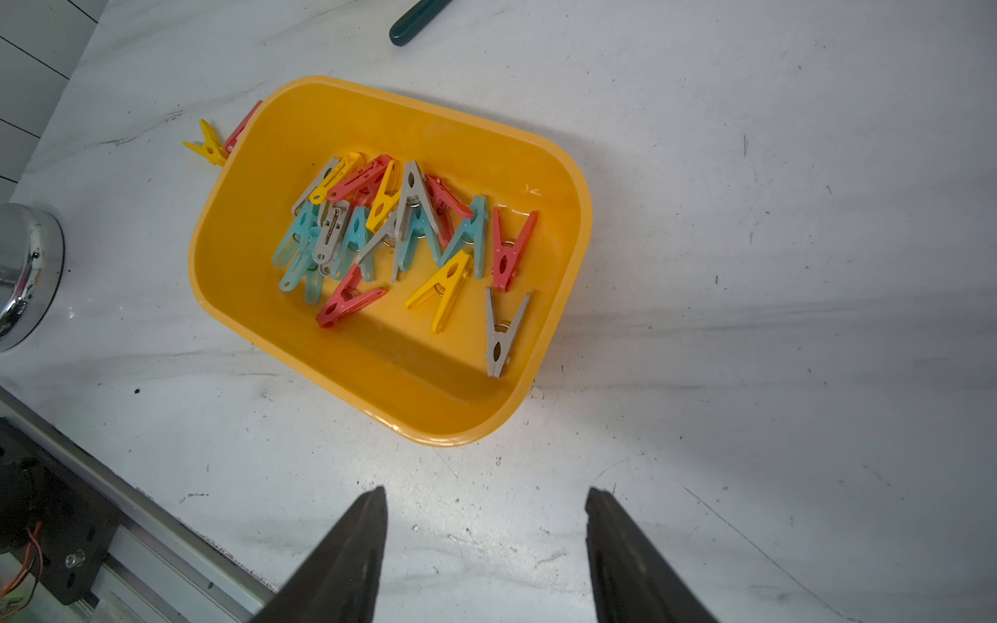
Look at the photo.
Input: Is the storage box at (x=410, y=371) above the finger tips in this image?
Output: Yes.
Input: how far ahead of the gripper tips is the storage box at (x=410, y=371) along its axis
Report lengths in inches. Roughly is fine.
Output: 6 in.
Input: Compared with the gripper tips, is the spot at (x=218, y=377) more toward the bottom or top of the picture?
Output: The spot at (x=218, y=377) is closer to the top edge than the gripper tips.
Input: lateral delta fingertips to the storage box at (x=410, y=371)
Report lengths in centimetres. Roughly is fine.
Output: 6 cm to the left, approximately.
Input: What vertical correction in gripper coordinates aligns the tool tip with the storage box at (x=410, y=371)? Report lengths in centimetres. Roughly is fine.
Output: It's 6 cm down in the gripper's frame.
